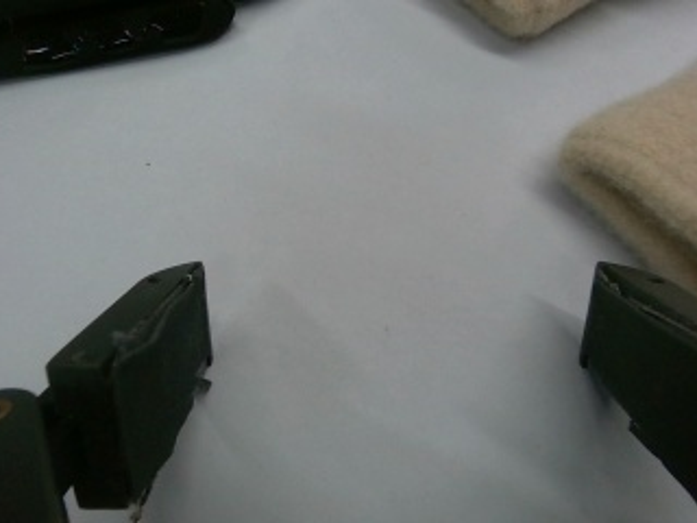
1. Depth reading at the point at (251,125)? Give it in centimeters. Number only.
13.5
2. how far is the point at (626,179) from the point at (410,249) in real life
Give it in centimeters. Number only.
5.2
3. Estimate the camera's range to the point at (543,38). Give it in centimeters. Number only.
15.3
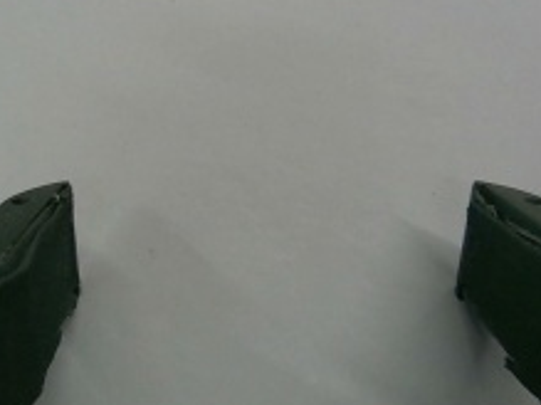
4. Depth reading at the point at (522,40)? Give it in centimeters. Number only.
14.3
5. how far is the point at (60,141) from the point at (255,16) in real life
Give it in centimeters. Number only.
6.0
6. Estimate the camera's range to the point at (77,109). Give it in centimeters. Number only.
12.2
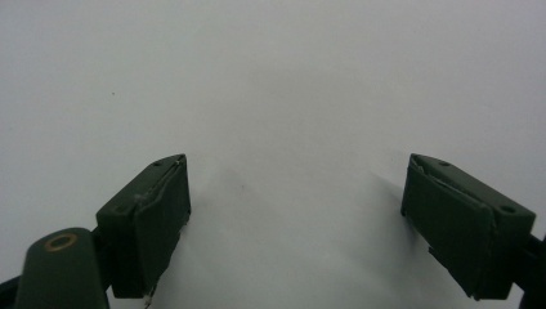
7. Depth reading at the point at (379,98)? Give it in centimeters. Number only.
13.0
8. how far is the point at (131,135) from the point at (443,84) in real life
Give it in centimeters. Number only.
14.7
9. Estimate the camera's range to the point at (131,135). Give it in centimeters. Number only.
12.0
